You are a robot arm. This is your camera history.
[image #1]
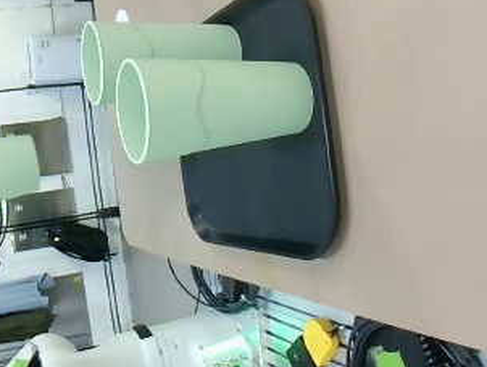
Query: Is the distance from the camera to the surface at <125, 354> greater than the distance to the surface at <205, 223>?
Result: yes
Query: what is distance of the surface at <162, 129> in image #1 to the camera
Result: 0.441 metres
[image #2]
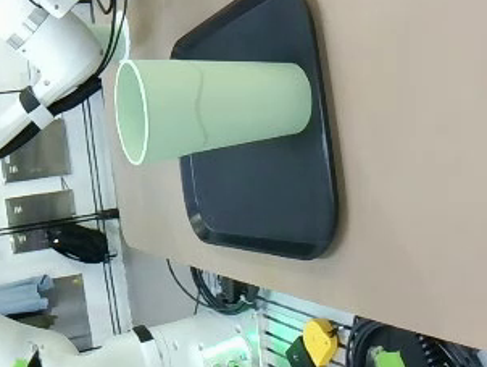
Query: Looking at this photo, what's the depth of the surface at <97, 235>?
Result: 4.115 metres
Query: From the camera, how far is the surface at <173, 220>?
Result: 0.885 metres
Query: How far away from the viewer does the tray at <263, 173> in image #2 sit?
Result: 0.609 metres
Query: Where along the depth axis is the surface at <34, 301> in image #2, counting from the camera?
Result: 3.740 metres
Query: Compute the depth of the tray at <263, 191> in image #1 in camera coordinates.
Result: 0.616 metres
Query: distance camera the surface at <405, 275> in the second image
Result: 0.432 metres
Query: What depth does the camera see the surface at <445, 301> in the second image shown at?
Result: 0.396 metres
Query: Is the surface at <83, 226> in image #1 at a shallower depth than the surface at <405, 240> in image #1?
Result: no
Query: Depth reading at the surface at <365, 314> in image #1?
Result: 0.484 metres
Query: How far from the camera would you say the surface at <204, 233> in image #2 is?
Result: 0.746 metres
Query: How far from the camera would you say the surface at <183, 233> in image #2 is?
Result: 0.853 metres
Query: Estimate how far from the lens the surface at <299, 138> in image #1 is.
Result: 0.541 metres
